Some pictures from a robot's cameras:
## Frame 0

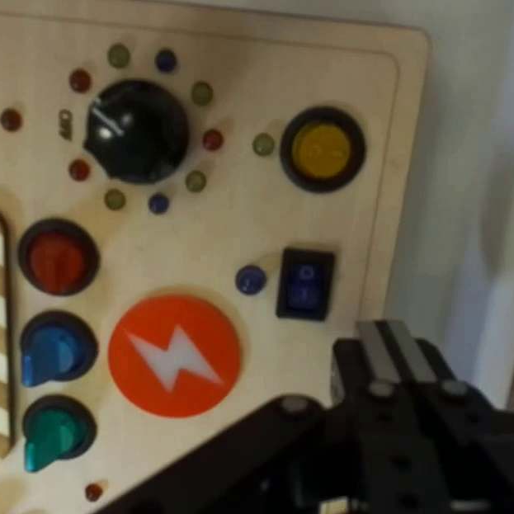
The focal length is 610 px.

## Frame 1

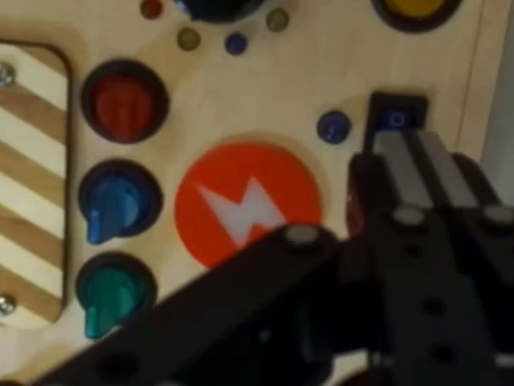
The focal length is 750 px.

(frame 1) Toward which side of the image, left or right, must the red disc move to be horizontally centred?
right
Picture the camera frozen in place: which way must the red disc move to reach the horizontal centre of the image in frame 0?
right
